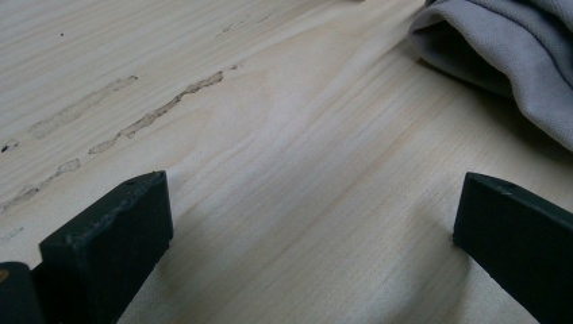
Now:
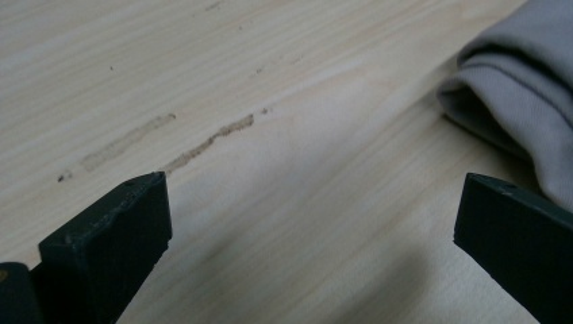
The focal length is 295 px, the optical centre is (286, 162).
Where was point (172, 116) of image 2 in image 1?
[133, 78]
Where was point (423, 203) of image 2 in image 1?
[406, 143]
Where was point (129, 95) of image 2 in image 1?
[84, 59]
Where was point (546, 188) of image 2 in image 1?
[526, 109]
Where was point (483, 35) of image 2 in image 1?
out of view
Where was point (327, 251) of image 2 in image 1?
[311, 198]
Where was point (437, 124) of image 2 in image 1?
[412, 69]
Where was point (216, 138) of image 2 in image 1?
[184, 96]
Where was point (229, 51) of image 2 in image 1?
[192, 13]
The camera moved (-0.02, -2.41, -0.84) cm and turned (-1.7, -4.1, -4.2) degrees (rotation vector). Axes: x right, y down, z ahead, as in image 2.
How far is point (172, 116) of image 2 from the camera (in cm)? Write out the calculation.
In image 1: (133, 78)
Lens distortion: small
With the camera's turn undone = (133, 78) rotated by (1.7, 4.1, 4.2) degrees = (164, 61)
Disparity in y = 61 - 116 = -55 px
Pixels from centre = 61 - 162 = -101 px
Depth = (focal length * move down - pixels from centre * move ahead) / disparity = (295 * (-2.41) - (-101) * (-0.84)) / (-55) = (-710.95 - 84.84) / (-55) = -795.79 / (-55) = 14.5 cm
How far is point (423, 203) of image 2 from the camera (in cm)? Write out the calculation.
In image 1: (406, 143)
Lens distortion: small
With the camera's turn undone = (406, 143) rotated by (1.7, 4.1, 4.2) degrees = (433, 143)
Disparity in y = 143 - 203 = -60 px
Pixels from centre = 143 - 162 = -19 px
Depth = (focal length * move down - pixels from centre * move ahead) / disparity = (295 * (-2.41) - (-19) * (-0.84)) / (-60) = (-710.95 - 15.96) / (-60) = -726.91 / (-60) = 12.1 cm
